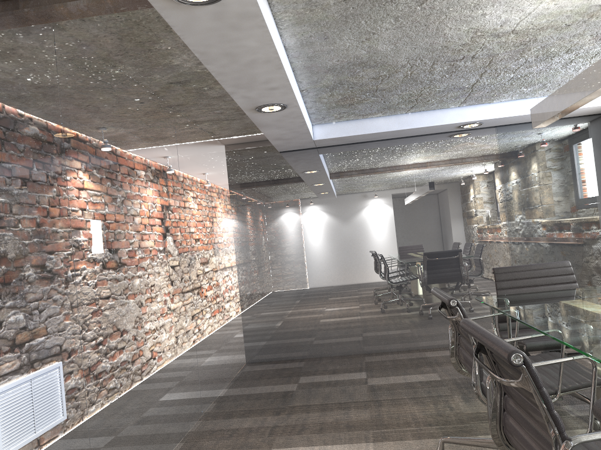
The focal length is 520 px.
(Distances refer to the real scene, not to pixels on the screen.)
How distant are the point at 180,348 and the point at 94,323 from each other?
110cm

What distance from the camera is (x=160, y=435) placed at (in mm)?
2842

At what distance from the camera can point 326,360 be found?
4.83 metres

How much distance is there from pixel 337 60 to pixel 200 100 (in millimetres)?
1034

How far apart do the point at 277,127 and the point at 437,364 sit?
233cm

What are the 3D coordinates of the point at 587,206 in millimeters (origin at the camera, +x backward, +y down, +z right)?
(-4757, -169, 2621)

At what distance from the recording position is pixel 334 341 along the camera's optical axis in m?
4.98

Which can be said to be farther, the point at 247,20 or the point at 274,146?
the point at 274,146

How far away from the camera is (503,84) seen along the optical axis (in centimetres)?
393

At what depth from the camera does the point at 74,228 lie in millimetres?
2186

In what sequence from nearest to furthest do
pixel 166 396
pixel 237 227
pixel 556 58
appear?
pixel 166 396 < pixel 556 58 < pixel 237 227

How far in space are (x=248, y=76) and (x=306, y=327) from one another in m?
2.91

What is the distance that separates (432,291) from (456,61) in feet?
5.19

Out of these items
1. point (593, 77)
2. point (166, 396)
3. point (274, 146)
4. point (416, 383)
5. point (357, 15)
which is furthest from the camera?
point (274, 146)

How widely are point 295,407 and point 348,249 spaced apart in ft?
6.00

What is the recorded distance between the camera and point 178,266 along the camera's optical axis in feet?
11.2

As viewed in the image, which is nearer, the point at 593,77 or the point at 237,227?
the point at 593,77

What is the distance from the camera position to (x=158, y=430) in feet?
9.25

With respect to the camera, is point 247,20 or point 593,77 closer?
point 247,20

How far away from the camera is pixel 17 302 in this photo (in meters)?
1.77

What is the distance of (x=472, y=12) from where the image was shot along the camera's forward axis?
253 cm

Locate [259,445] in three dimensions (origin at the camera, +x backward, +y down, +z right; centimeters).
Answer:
(-294, 125, -23)

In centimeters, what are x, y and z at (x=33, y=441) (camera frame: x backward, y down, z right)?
(-177, 74, -91)
